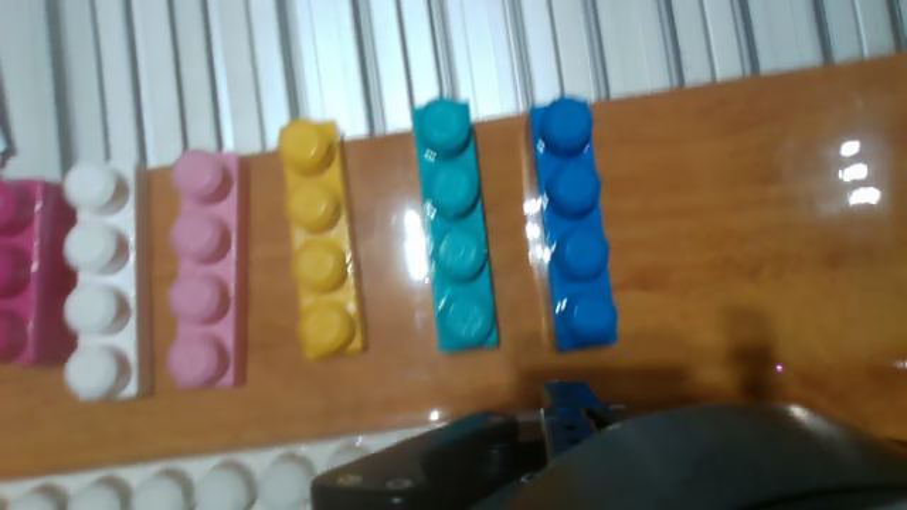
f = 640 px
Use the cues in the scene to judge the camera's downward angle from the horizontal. 84 deg
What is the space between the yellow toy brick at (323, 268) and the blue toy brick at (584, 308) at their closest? 0.101 m
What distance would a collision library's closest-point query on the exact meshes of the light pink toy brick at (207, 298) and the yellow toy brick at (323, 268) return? 0.024 m
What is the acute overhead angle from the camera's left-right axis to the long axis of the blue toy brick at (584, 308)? 84 deg
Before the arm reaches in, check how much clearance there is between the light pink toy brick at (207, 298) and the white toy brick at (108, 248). 0.021 m
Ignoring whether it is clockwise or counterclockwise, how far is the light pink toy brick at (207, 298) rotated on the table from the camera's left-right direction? 90 deg
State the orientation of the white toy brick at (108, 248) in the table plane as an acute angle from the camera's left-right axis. 88 deg
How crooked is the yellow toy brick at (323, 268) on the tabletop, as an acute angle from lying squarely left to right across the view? 82 deg
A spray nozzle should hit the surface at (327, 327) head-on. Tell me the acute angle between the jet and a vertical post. 4 deg
